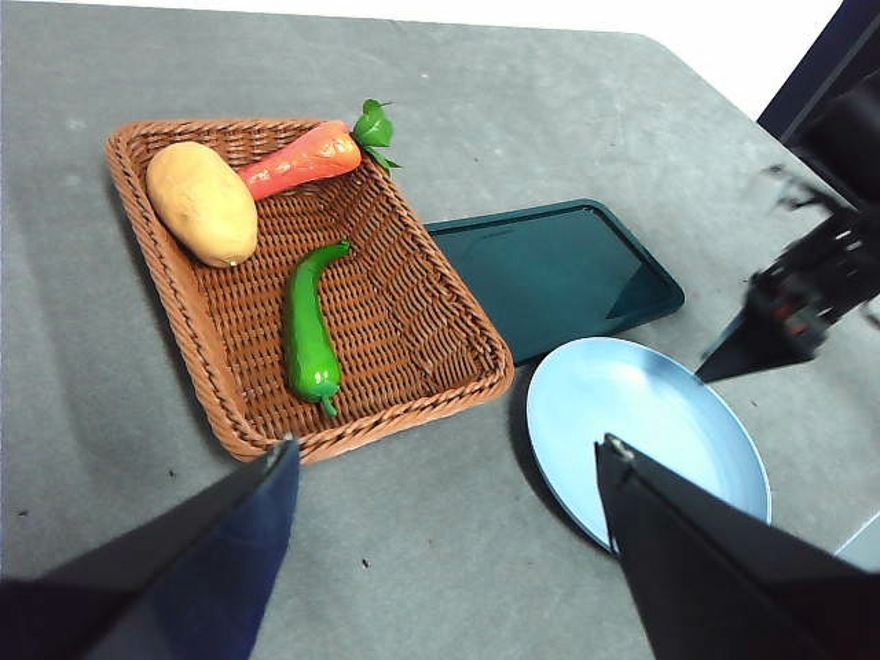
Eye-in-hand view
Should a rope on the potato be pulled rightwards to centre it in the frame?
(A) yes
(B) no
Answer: (A) yes
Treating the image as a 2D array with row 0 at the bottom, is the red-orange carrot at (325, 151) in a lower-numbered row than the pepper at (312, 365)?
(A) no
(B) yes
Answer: (A) no
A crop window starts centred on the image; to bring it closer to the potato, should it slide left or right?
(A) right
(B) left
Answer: (B) left
